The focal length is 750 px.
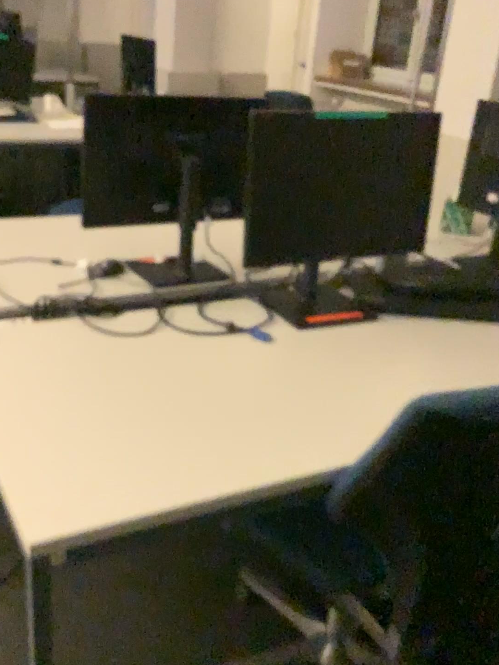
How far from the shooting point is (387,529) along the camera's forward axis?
52.8 inches

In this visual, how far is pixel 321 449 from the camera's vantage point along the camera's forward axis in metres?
1.37

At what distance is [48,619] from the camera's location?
1821 millimetres

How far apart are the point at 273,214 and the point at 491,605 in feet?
3.98

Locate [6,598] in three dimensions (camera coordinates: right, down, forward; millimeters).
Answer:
(-628, 688, 1901)

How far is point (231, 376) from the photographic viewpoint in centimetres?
161

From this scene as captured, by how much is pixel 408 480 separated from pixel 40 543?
60cm

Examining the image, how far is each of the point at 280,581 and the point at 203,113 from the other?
1.30 metres

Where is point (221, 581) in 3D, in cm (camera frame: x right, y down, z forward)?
(-8, 69, 207)

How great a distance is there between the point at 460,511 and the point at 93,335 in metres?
0.90

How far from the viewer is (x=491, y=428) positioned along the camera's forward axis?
3.99 ft

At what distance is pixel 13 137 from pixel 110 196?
2.47 metres

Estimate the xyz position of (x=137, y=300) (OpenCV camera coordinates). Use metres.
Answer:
(-0.29, -0.08, 1.98)

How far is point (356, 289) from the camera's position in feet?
7.03

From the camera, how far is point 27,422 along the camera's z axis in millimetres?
1357

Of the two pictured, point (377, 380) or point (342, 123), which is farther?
point (342, 123)

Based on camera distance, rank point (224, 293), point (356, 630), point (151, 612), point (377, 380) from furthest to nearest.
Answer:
point (224, 293)
point (151, 612)
point (356, 630)
point (377, 380)

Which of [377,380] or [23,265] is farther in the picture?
[23,265]

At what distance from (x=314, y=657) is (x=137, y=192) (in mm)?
1273

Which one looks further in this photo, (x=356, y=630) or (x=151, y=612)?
(x=151, y=612)

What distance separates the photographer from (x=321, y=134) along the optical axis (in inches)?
70.9

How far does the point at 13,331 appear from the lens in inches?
67.8

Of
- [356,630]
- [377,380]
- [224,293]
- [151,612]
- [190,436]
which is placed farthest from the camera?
[224,293]
